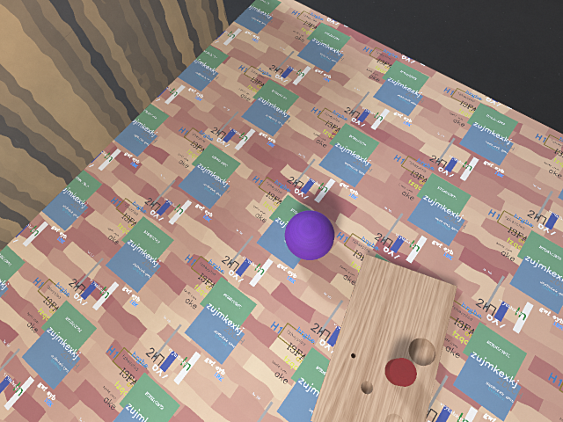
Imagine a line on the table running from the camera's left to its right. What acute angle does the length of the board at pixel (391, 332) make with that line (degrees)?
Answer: 69
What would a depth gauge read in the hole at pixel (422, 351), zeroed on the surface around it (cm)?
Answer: 1
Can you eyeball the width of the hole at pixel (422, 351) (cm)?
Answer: 3
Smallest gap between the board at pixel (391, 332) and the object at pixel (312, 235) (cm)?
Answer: 5
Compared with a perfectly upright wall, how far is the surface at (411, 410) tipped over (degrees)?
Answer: 90
